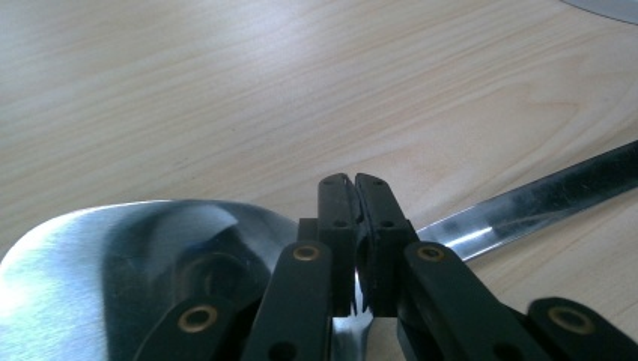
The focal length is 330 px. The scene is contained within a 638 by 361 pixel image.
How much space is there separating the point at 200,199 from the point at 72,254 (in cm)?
5.0

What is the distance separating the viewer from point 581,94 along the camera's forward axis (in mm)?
157

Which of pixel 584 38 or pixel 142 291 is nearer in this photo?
pixel 142 291

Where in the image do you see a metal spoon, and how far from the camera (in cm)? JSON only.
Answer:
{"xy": [149, 277], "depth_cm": 8.9}

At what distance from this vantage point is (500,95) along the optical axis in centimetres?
15.8

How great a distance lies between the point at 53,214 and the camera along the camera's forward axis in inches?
5.29

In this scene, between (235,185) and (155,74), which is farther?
(155,74)

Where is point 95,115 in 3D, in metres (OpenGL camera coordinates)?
(-0.109, 0.032, -0.159)

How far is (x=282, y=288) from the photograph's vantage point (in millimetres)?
60

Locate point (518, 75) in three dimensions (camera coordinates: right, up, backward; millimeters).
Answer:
(102, 53, -164)

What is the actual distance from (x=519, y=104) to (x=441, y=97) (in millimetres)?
37

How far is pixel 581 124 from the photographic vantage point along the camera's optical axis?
0.489 ft

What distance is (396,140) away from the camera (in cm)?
14.6

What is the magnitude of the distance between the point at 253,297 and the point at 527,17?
8.42 inches

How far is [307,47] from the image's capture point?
6.95 inches

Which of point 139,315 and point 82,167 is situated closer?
point 139,315

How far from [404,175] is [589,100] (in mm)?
103

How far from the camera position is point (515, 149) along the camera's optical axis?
0.143 m
